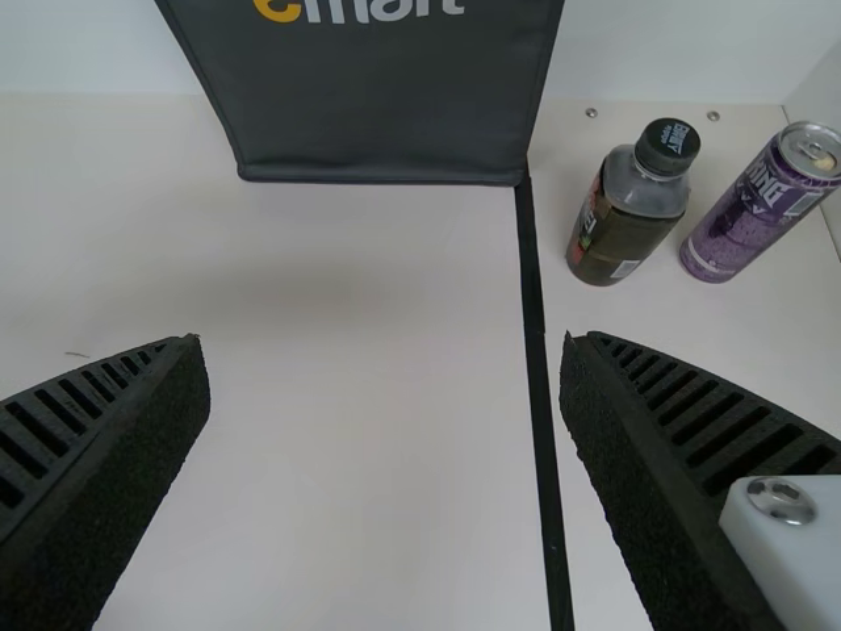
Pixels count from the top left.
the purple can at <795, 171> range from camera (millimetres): 367
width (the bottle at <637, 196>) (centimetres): 7
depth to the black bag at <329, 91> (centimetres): 45
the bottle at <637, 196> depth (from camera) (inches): 15
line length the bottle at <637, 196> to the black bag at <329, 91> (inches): 11
